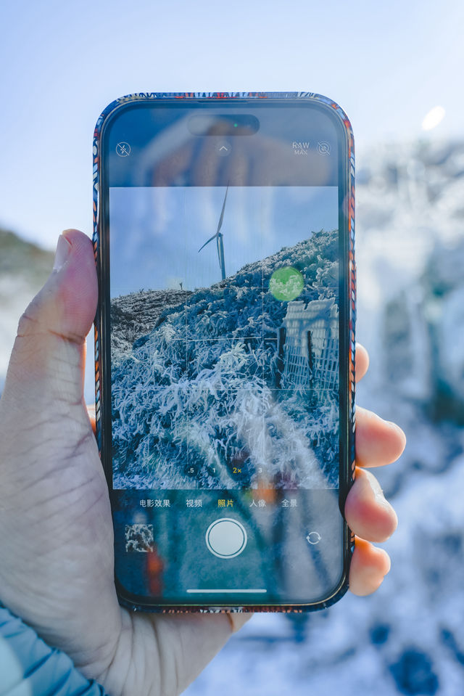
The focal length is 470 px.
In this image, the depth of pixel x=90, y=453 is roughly 14.9 cm.
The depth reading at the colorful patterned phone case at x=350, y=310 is 14.8 cm.
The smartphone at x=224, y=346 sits 14.7 cm from the camera.
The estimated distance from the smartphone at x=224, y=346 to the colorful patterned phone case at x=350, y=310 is 4.1 cm.
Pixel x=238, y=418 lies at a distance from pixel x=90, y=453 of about 4.8 cm.
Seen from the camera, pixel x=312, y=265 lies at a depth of 14.8 cm.
